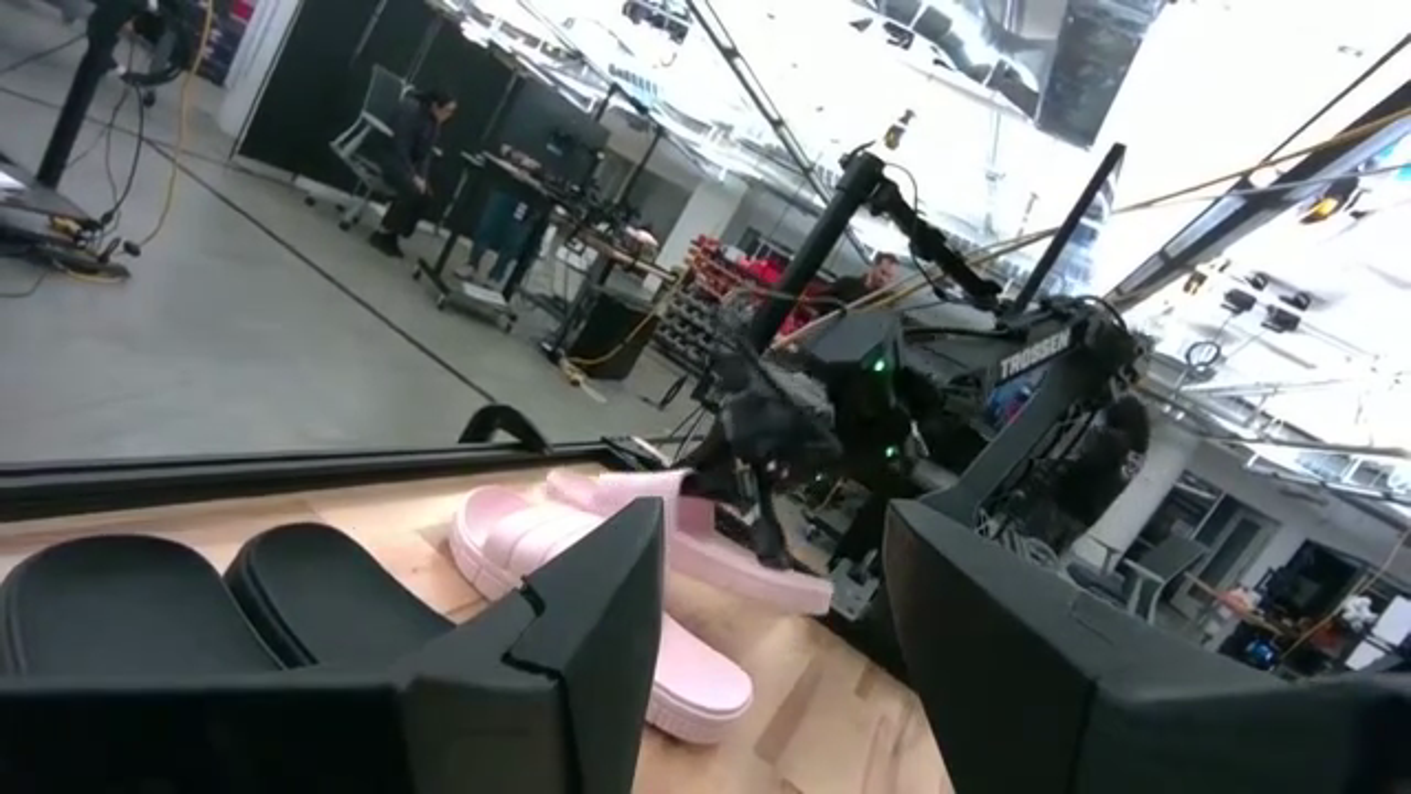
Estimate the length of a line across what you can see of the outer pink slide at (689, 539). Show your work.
Real size ≈ 5.4 cm
Edge pixels: (673, 567), (711, 503)
Size in pixels = sqrt((711 - 673)^2 + (567 - 503)^2) = 74 px
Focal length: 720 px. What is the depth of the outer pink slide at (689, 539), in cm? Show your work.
Distance = focal length * real size / size in pixels = 720 * 5.4 / 74 = 52.5 cm
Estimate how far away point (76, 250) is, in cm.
235.4
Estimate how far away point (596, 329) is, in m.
3.77
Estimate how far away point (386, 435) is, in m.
2.30
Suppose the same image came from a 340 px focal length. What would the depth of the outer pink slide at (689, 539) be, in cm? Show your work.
Distance = focal length * real size / size in pixels = 340 * 5.4 / 74 = 24.8 cm
